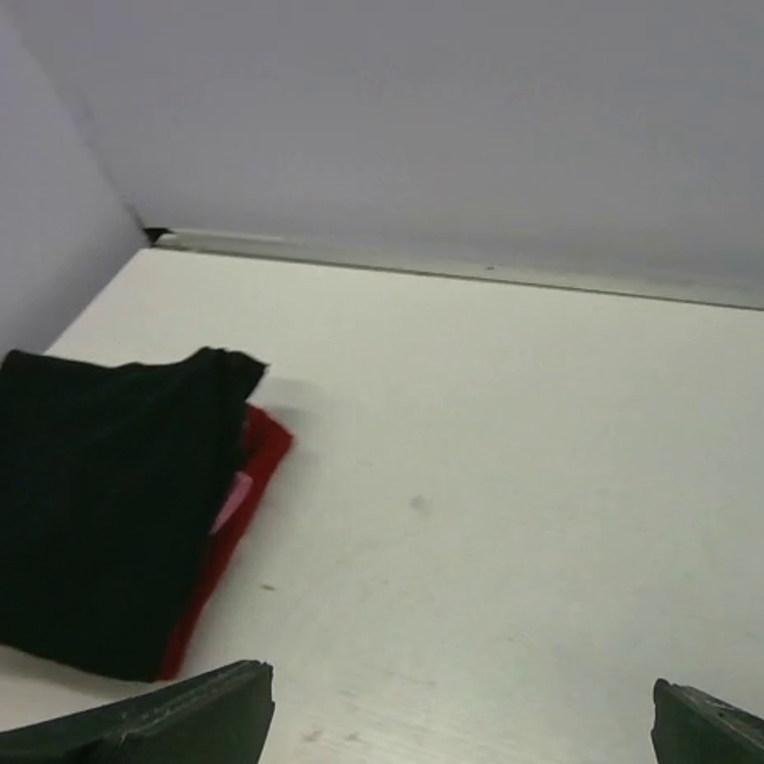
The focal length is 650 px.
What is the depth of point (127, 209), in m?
0.839
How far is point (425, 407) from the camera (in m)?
0.526
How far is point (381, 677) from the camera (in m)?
0.410
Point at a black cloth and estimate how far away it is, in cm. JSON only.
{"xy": [83, 479], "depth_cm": 44.4}
